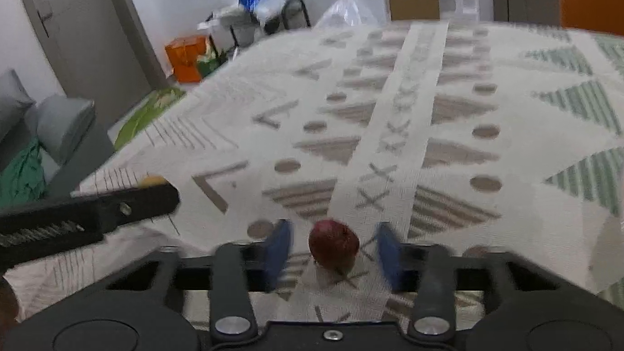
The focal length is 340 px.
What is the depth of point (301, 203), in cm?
19.9
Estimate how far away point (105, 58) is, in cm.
209.5
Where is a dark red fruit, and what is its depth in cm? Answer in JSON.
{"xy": [334, 245], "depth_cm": 15.1}
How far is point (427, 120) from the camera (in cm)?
23.6
